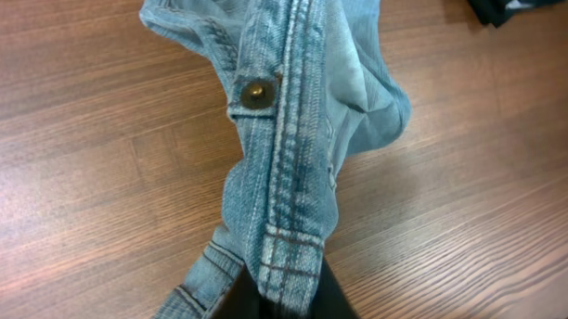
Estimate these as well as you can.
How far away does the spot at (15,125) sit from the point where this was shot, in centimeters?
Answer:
25.3 cm
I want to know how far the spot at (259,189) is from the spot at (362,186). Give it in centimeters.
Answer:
29.4 cm
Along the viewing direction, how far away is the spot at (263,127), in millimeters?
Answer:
81 mm
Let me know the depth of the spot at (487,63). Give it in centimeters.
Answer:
42.3 cm
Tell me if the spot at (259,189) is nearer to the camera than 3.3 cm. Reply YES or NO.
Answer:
NO
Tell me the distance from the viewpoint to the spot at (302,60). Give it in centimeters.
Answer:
8.5 cm
